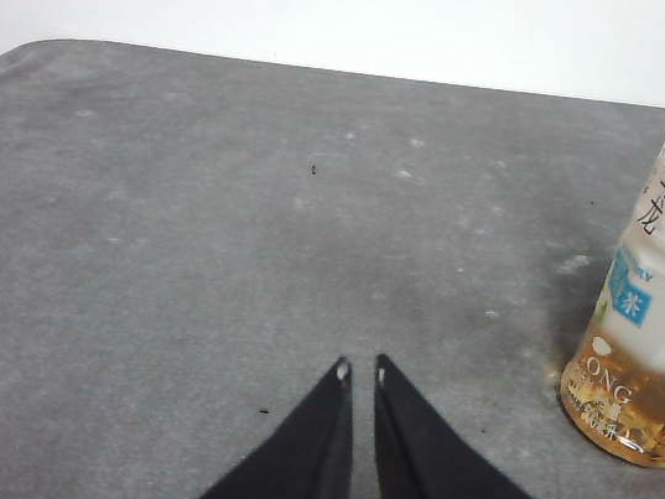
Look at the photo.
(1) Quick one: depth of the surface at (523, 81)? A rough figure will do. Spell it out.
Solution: Six hundred eighty millimetres.
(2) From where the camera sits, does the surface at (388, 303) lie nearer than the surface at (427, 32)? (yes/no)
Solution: Yes.
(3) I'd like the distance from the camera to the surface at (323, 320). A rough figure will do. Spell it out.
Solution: Three hundred twelve millimetres.
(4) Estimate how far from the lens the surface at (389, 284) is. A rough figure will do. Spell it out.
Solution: Three hundred forty-four millimetres.
